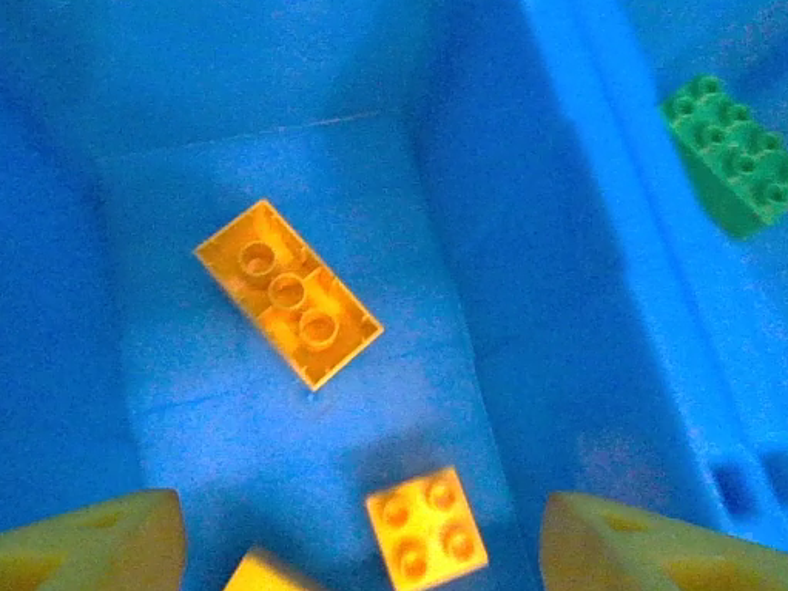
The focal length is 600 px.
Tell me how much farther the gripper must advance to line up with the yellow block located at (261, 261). 5.1 inches
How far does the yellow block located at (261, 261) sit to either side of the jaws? 1.4 inches to the left
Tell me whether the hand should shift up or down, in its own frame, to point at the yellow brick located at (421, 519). down
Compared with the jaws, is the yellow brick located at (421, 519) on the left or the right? right
